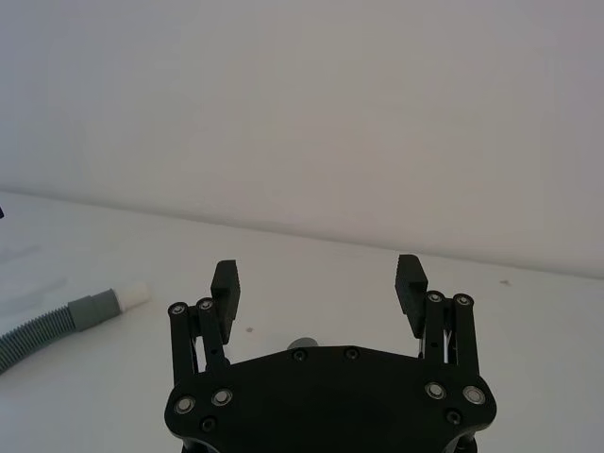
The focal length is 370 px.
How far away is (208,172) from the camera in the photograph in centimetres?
47.0

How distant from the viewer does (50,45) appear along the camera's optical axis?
42.7 cm

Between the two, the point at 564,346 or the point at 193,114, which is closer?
the point at 564,346

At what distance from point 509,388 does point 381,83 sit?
0.289 m

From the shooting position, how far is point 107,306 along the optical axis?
0.325 metres

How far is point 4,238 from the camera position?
457 millimetres

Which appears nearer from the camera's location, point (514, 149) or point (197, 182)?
point (514, 149)

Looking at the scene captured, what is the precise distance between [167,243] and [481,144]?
372mm

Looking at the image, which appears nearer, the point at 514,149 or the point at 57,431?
the point at 57,431

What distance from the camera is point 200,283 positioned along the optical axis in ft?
1.295

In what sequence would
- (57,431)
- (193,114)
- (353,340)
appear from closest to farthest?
(57,431)
(353,340)
(193,114)

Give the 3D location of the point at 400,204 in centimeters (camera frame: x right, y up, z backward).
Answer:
(11.0, 2.5, -42.2)

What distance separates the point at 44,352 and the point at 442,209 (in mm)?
405

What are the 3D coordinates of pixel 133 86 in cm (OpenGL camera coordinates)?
(-20.1, 16.5, -43.4)

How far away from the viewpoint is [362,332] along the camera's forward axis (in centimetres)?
34.5

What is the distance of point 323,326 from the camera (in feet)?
1.158

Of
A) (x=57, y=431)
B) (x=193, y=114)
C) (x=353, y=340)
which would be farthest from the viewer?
(x=193, y=114)

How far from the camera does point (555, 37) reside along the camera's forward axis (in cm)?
30.7

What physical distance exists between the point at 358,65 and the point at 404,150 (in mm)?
98

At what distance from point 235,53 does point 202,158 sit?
13.5 cm

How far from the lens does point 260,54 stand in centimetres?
37.7

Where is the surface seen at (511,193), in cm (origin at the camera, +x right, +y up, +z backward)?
(21.7, 3.4, -38.4)

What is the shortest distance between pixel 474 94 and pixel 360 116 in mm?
109
